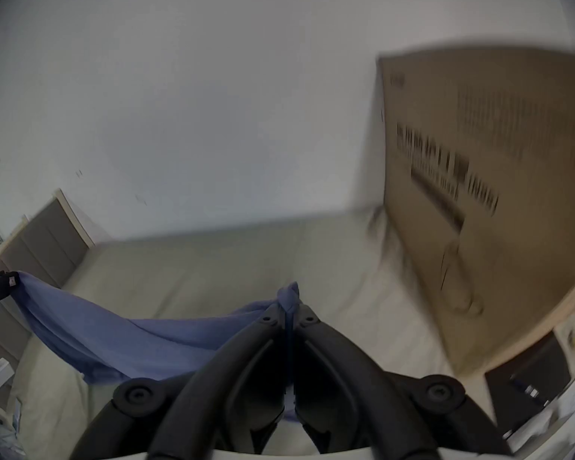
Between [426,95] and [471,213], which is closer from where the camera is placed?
[471,213]

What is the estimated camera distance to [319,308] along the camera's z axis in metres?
0.43

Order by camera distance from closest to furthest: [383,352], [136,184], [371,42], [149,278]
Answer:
[383,352] → [371,42] → [149,278] → [136,184]

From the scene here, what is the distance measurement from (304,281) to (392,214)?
1.071 ft

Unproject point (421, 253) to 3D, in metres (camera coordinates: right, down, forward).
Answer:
(0.298, 0.055, 0.414)

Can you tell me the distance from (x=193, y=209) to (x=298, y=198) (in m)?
0.40

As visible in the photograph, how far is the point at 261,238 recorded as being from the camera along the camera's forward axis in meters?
0.65

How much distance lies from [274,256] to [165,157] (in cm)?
49.6

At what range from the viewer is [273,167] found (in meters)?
0.66

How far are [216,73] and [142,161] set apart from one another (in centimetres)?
40.5

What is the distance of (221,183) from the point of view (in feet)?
2.26

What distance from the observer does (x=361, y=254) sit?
530mm

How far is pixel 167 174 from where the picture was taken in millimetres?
663

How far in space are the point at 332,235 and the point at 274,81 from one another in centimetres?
46.8

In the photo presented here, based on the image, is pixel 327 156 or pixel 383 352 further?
pixel 327 156

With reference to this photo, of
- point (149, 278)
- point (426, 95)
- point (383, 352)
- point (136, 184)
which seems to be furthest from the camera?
point (136, 184)

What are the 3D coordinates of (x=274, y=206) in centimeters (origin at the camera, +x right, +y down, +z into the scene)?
(-4.6, -8.2, 74.4)

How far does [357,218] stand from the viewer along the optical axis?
25.51 inches

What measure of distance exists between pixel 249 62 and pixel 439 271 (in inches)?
26.62

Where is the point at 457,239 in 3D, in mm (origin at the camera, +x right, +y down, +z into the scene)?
(275, 20, 276)

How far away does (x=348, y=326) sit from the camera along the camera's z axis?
38.8 centimetres

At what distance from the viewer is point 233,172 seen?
0.67 meters

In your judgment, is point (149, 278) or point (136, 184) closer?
point (149, 278)
